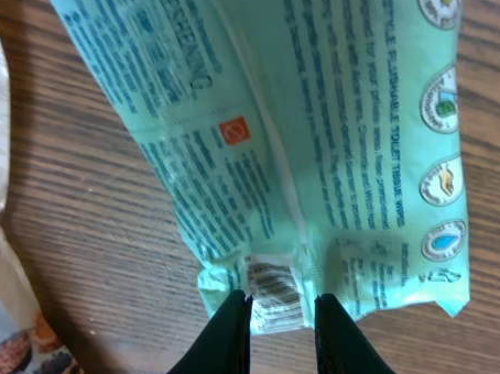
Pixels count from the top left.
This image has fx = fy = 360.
In camera coordinates, the barcode at (276, 311) has a depth of 0.108 meters.
Measured across, the barcode at (276, 311) comes to 0.014 meters.
From the lens, the packet at (279, 84) is about 0.064 meters away.
